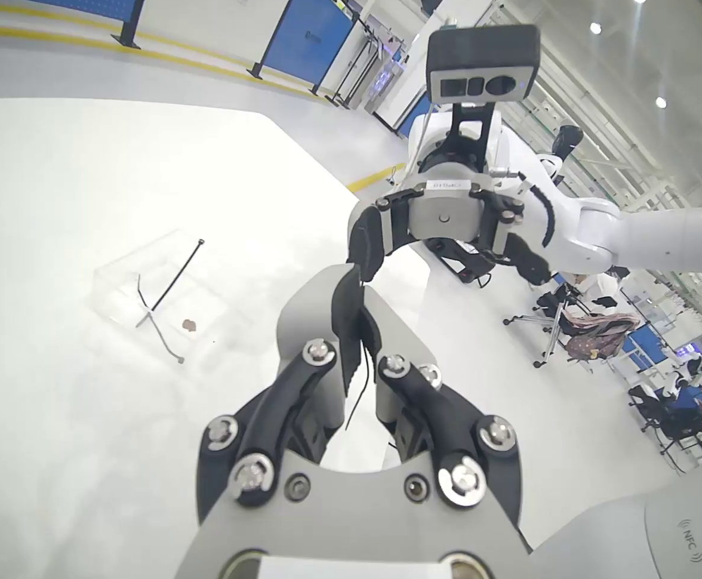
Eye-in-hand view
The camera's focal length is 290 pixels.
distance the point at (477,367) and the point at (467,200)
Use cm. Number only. 202.1
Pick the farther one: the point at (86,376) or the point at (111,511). point at (86,376)
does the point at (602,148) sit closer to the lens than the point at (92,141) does no
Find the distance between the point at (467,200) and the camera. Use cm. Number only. 20.4
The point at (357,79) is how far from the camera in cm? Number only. 440.3
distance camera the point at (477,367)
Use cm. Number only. 195.9
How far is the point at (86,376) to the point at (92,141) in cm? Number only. 30.0
